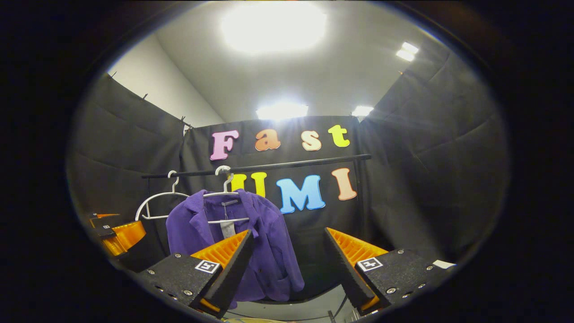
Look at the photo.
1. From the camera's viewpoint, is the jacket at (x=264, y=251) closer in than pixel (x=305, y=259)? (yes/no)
Yes.
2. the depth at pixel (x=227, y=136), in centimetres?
130.0 cm.
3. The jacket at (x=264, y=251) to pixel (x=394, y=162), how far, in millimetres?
987 mm.
